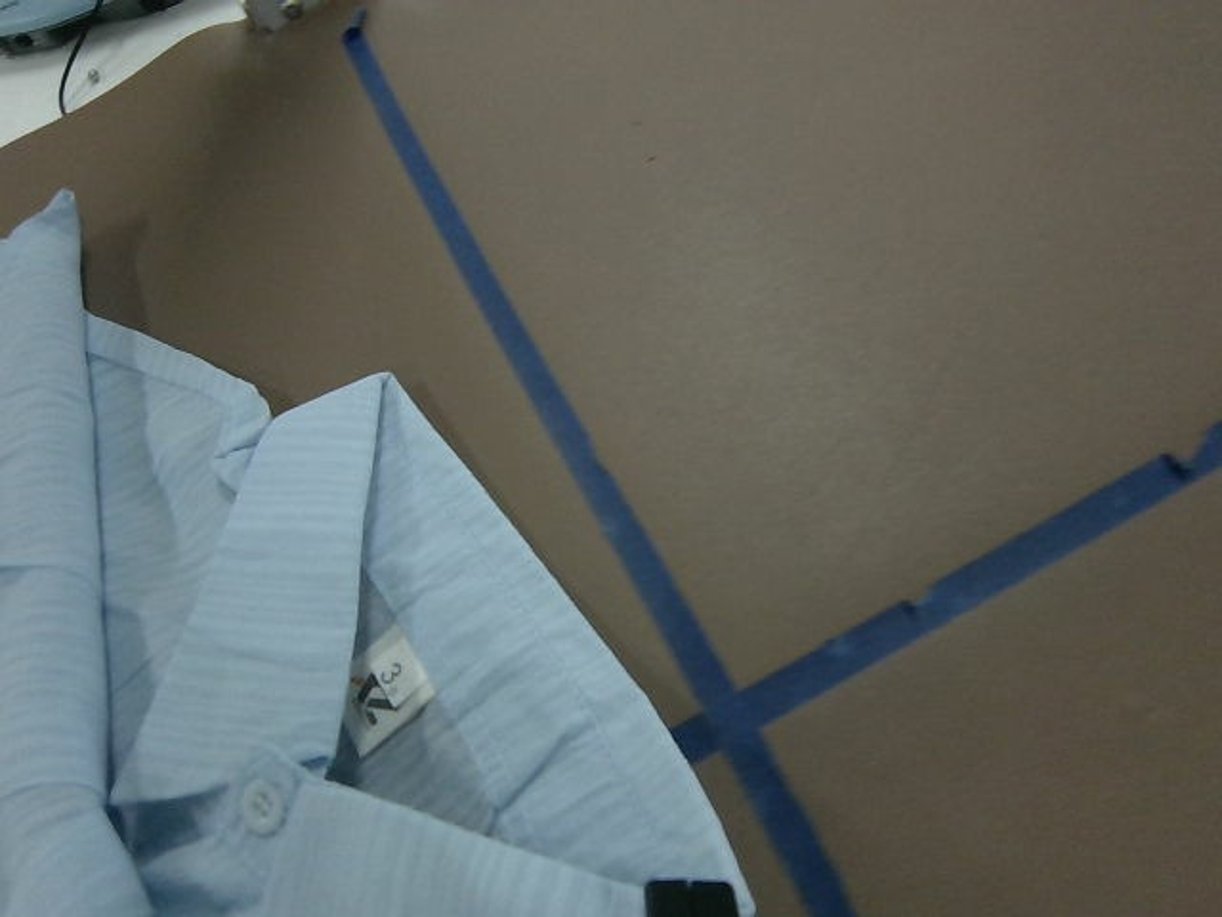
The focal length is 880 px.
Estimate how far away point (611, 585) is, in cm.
23.5
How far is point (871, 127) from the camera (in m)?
0.301
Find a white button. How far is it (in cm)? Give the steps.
Position in the image: (260, 797)
Endpoints: (263, 780), (263, 833)
Span in pixels = 833 - 780 = 53 px
Real span ~ 1.2 cm
Distance from the camera = focal length * real span / span in pixels = 880 * 1.2 / 53 = 19.9 cm
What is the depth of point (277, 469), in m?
0.251
